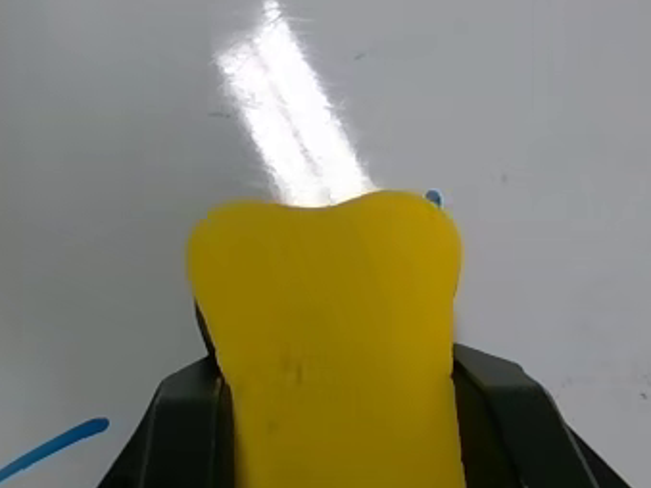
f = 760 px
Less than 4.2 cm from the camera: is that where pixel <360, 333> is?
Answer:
No.
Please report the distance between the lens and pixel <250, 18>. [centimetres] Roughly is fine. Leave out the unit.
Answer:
13
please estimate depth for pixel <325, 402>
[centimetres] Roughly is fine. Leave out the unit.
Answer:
8
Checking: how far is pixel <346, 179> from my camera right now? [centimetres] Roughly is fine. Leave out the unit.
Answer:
13
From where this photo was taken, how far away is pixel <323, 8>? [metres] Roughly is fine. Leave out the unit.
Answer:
0.13
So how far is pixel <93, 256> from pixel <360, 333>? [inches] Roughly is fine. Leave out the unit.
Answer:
2
